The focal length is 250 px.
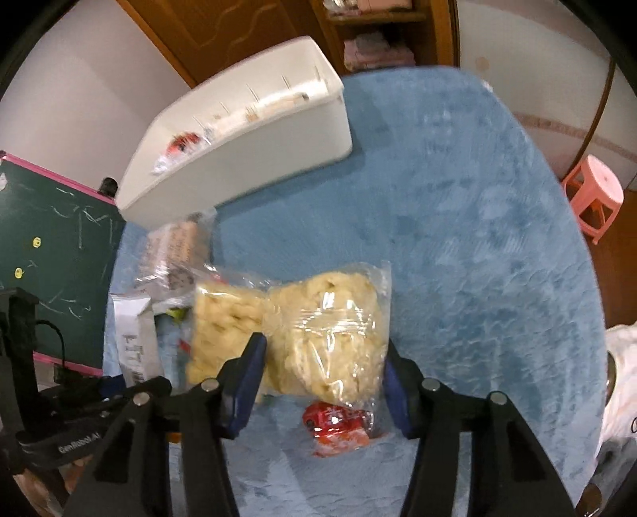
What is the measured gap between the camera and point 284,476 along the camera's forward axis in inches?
5.81

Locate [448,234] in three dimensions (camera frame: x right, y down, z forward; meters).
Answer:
(0.104, -0.032, 0.174)

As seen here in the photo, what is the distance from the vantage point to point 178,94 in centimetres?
93.7

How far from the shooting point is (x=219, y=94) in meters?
0.31

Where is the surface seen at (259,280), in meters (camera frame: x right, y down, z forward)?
(-0.054, 0.005, 0.214)

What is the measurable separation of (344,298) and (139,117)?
131.9 centimetres

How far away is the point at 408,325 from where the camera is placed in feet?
0.53

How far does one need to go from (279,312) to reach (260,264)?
106 mm

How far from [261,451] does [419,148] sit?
0.32 metres

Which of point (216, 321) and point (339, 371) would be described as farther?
point (216, 321)

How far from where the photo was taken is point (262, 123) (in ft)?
0.56

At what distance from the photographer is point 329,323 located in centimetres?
10.3

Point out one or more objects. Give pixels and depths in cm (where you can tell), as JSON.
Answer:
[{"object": "blue cloth", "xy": [478, 239], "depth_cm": 16.4}, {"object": "green chalkboard", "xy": [48, 247]}, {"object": "pink stool", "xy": [593, 199]}, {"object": "small red wrapped sweet", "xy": [335, 424], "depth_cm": 12.9}]

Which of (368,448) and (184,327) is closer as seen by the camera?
(368,448)

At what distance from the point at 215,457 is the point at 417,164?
9.88 inches

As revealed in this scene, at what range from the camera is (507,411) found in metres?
0.05

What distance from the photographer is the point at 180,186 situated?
0.709ft

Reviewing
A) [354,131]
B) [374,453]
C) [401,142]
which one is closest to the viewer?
[374,453]
